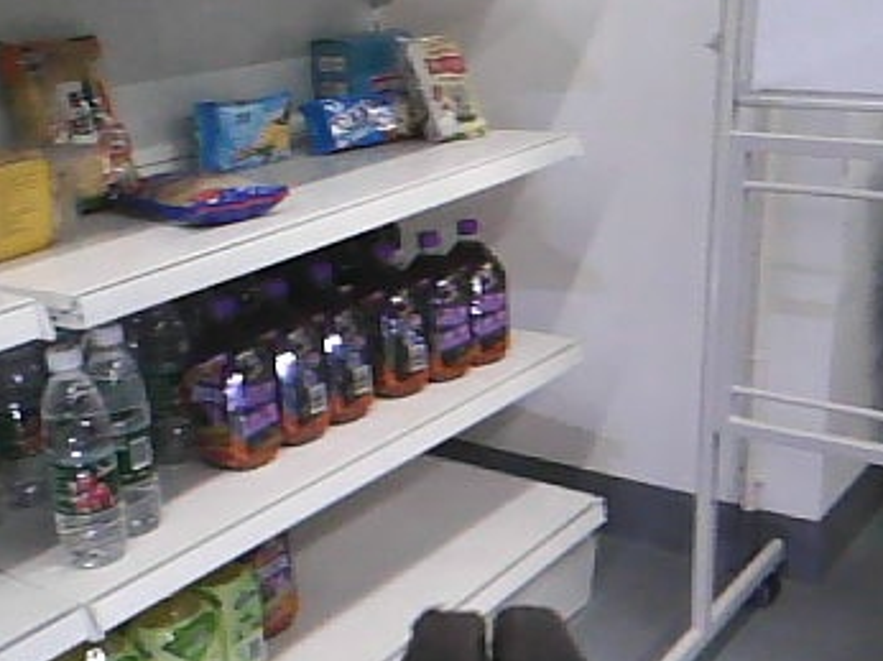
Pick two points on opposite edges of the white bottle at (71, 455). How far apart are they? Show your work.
Actual span ≈ 6.2 cm
Edges: (48, 459), (116, 450)
Apparent span = √((116 - 48)² + (459 - 450)²) = 69 px
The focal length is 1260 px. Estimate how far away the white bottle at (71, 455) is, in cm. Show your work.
Distance from the camera = focal length × actual span / apparent span = 1260 × 6.2 / 69 = 113.2 cm
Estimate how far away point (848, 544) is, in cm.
206.6
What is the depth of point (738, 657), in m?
1.782
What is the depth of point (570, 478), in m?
2.165
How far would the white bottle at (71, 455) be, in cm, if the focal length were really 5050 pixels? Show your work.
Distance from the camera = focal length × actual span / apparent span = 5050 × 6.2 / 69 = 453.8 cm
